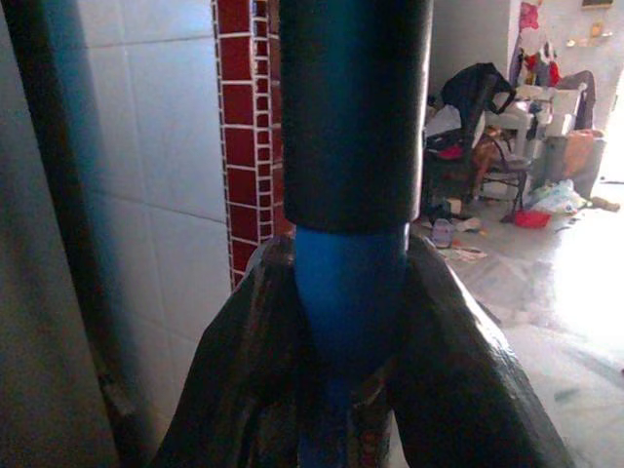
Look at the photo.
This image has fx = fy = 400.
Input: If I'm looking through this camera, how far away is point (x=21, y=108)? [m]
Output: Roughly 0.550 metres.
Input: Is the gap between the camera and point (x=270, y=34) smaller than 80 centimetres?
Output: Yes
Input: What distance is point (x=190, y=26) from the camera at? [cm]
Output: I'd say 46.3 centimetres.
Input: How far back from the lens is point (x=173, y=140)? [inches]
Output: Somewhere near 21.5 inches.
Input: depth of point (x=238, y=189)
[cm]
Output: Roughly 49.6 centimetres.
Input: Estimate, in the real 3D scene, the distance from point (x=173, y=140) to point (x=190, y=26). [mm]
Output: Straight line: 151 millimetres.
